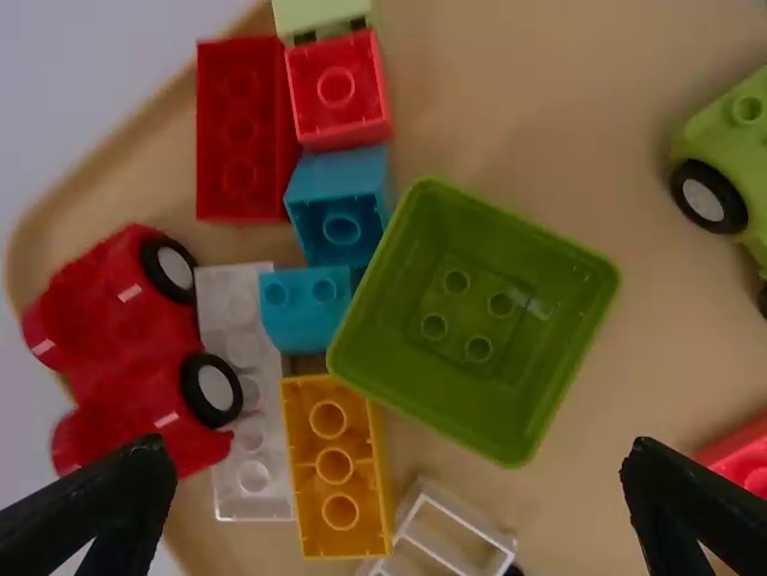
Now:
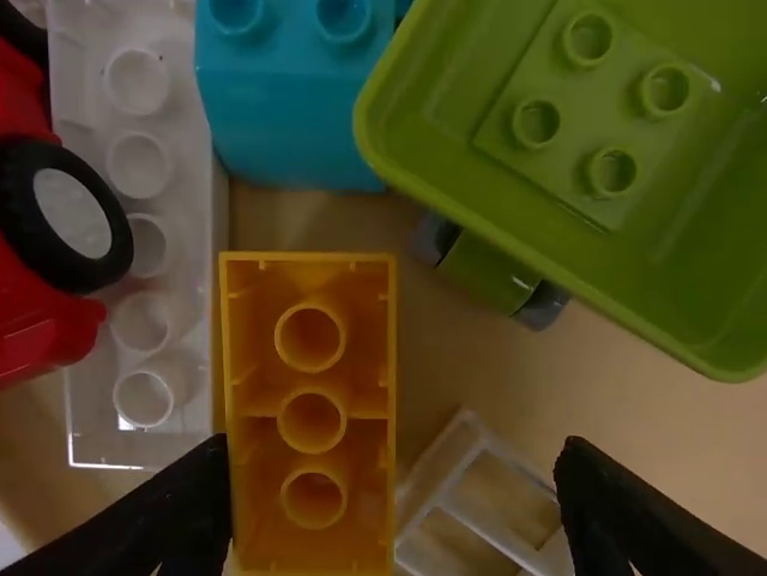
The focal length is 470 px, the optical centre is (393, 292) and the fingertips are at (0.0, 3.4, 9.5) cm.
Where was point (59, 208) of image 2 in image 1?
[209, 386]
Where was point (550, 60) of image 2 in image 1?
[437, 294]
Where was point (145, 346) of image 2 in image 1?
[253, 447]
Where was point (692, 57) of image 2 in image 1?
[517, 282]
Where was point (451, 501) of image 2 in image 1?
[412, 533]
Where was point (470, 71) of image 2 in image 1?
[397, 302]
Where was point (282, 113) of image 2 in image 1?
[304, 334]
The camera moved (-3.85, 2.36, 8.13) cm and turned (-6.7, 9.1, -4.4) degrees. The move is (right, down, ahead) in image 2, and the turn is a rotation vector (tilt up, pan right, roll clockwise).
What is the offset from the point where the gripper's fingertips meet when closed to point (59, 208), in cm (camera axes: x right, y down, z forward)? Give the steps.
In image 1: (209, 386)
Lens distortion: small
Without the rotation = (209, 386) rotated by (6.7, -9.1, 4.4) degrees = (115, 317)
Disparity in y = 317 - 208 = 109 px
Pixels from centre = 317 - 292 = 25 px
Depth = (focal length * move down - pixels from centre * move ahead) / disparity = (470 * 2.36 - 25 * 8.13) / 109 = (1109.2 - 203.25) / 109 = 905.95 / 109 = 8.3 cm
Right of the camera = (x - centre x) * depth / focal length = (59 - 393) * 8.3 / 470 = -5.9 cm
Down from the camera = (y - centre y) * depth / focal length = (208 - 292) * 8.3 / 470 = -1.5 cm
From the fingertips = (right, down, depth) - fingertips = (-5.9, -1.5, 8.3) - (0.0, 3.4, 9.5) = (-5.9, -4.9, -1.2) cm
If I closed now, would that point be between the fingertips? no
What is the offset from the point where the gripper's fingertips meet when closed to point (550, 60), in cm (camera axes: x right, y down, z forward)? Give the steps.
In image 1: (437, 294)
Lens distortion: small
Without the rotation = (437, 294) rotated by (6.7, -9.1, 4.4) degrees = (364, 239)
Disparity in x = 364 - 550 = -186 px
Pixels from centre = 364 - 393 = -29 px
Depth = (focal length * move right - pixels from centre * move ahead) / disparity = (470 * (-3.85) - (-29) * 8.13) / (-186) = (-1809.5 - (-235.77)) / (-186) = -1573.73 / (-186) = 8.5 cm
Right of the camera = (x - centre x) * depth / focal length = (550 - 393) * 8.5 / 470 = 2.8 cm
Down from the camera = (y - centre y) * depth / focal length = (60 - 292) * 8.5 / 470 = -4.2 cm
From the fingertips = (right, down, depth) - fingertips = (2.8, -4.2, 8.5) - (0.0, 3.4, 9.5) = (2.8, -7.6, -1.0) cm
If I closed now, would that point be between the fingertips? no
